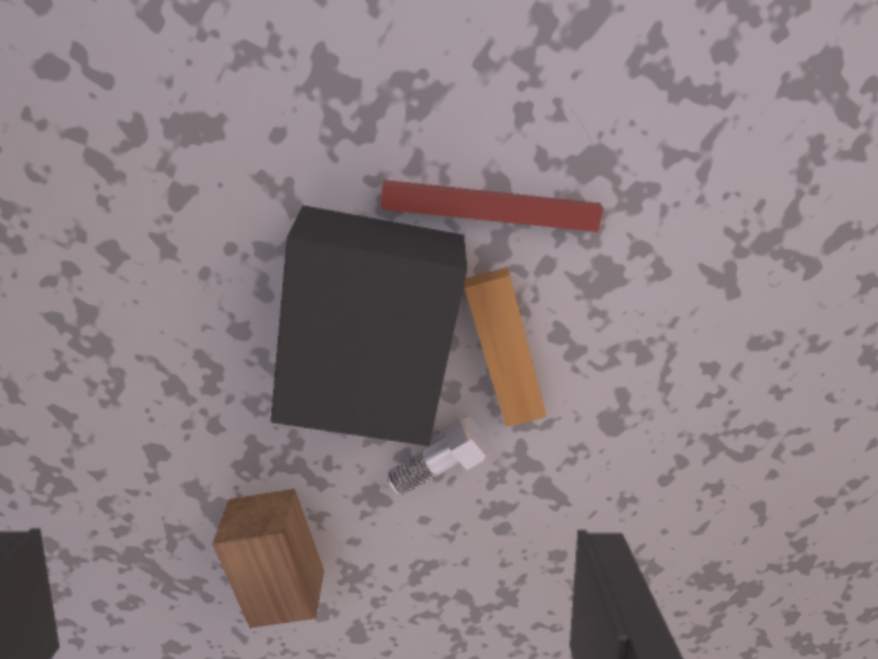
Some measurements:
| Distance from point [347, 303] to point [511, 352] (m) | 0.07 |
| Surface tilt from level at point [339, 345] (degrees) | 0 |
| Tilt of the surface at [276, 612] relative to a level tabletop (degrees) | 0 |
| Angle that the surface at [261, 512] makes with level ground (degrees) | 90 |
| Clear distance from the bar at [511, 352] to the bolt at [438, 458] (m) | 0.01 |
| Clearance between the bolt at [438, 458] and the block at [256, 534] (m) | 0.04 |
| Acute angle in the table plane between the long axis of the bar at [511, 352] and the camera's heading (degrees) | 16 |
